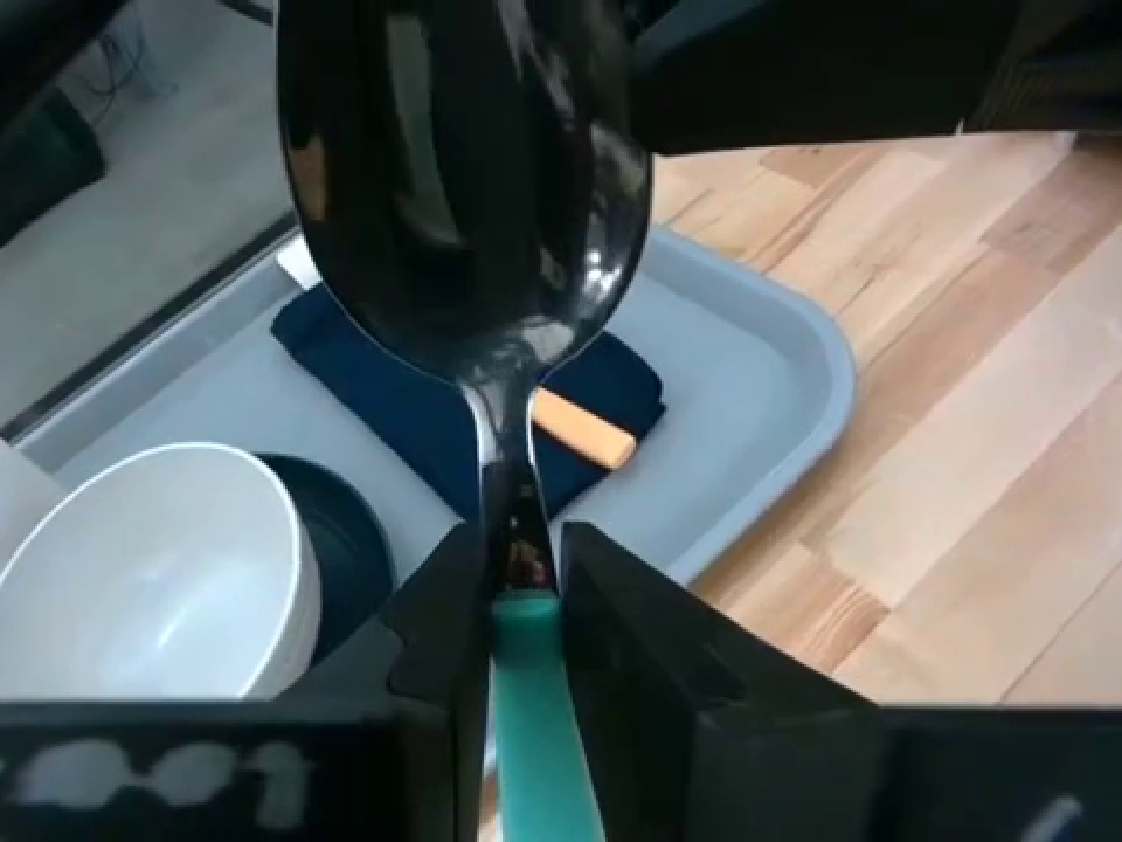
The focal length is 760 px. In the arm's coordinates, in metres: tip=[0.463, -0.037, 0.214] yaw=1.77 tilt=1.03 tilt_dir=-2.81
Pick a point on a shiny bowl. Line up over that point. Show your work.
Shiny bowl: pixel (471, 190)
Spot straight below the gripper: (533, 561)
Gap right in the picture ≈ 0.002 m
Gap up in the picture ≈ 0.023 m
Picture right, in the arm's axes = (cos(yaw), sin(yaw)) = (cos(1.77), sin(1.77)) = (-0.198, 0.980)
Picture up, in the arm's axes = (-sin(yaw), cos(yaw)) = (-0.980, -0.198)
Move = gap right × picture right + gap up × picture up = 0.002 × (-0.198, 0.980) + 0.023 × (-0.980, -0.198) = (-0.023, -0.003) m
Goal = tip + move = (0.463, -0.037) + (-0.023, -0.003) = (0.440, -0.040) m
Length of the move = √((-0.023)² + (-0.003)²) = 0.023 m
Already lined up (within 0.02 m)? 0.023 ≥ 0.02, so no
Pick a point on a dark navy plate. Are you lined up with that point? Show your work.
Dark navy plate: pixel (342, 527)
Spot straight below the gripper: (533, 561)
Gap right in the picture ≈ -0.113 m
Gap up in the picture ≈ 0.131 m
Picture right, in the arm's axes = (cos(yaw), sin(yaw)) = (cos(1.77), sin(1.77)) = (-0.198, 0.980)
Picture up, in the arm's axes = (-sin(yaw), cos(yaw)) = (-0.980, -0.198)
Move = gap right × picture right + gap up × picture up = -0.113 × (-0.198, 0.980) + 0.131 × (-0.980, -0.198) = (-0.106, -0.137) m
Goal = tip + move = (0.463, -0.037) + (-0.106, -0.137) = (0.357, -0.174) m
Length of the move = √((-0.106)² + (-0.137)²) = 0.173 m
Lined up (within 0.02 m)? 0.173 ≥ 0.02, so no
